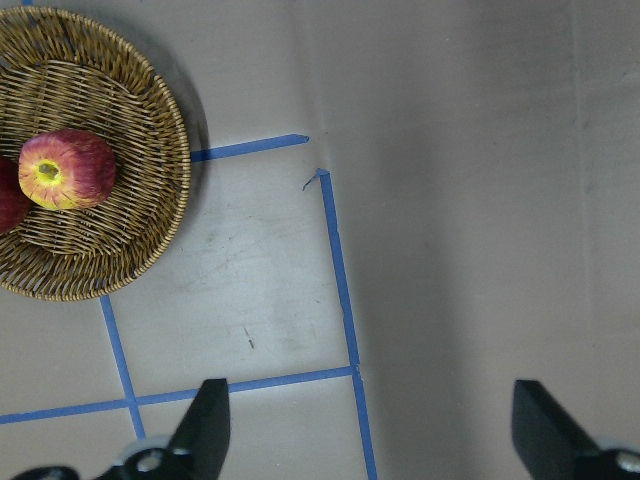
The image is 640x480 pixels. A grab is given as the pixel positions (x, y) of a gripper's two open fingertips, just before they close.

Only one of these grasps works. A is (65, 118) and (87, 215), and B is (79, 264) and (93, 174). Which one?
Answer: A

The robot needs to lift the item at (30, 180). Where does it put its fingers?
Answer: [[56, 117], [86, 219]]

